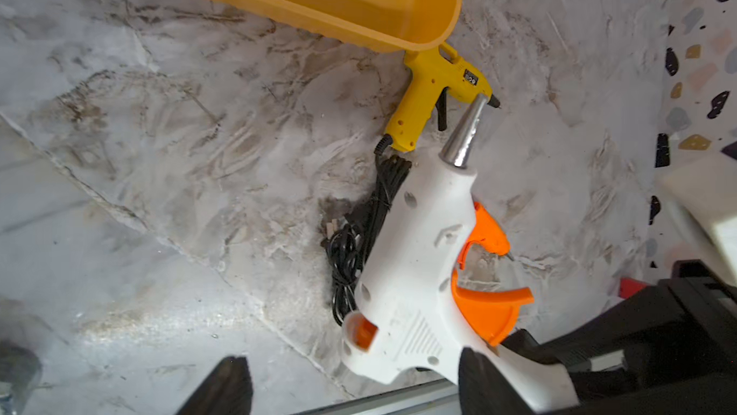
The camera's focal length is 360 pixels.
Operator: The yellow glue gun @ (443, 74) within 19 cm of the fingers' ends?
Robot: no
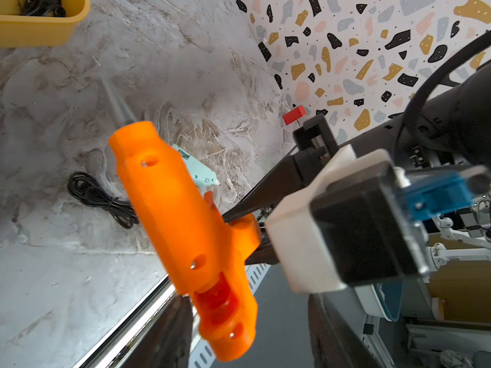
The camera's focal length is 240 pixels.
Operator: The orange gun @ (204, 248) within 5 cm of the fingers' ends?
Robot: yes
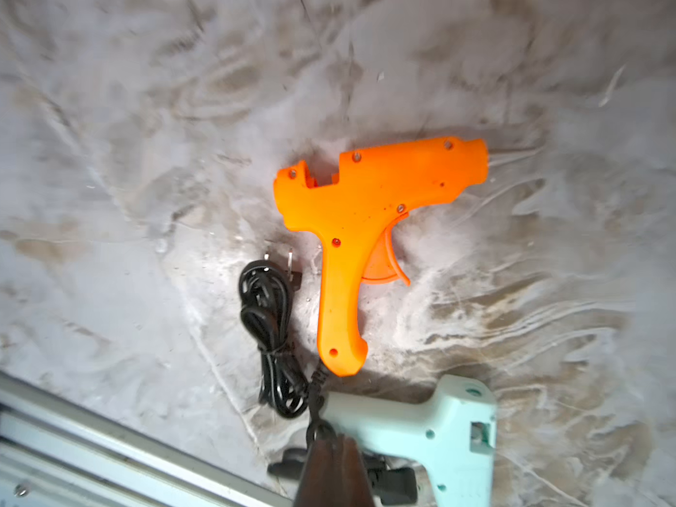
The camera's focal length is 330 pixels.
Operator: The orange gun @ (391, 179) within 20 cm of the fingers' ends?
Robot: yes
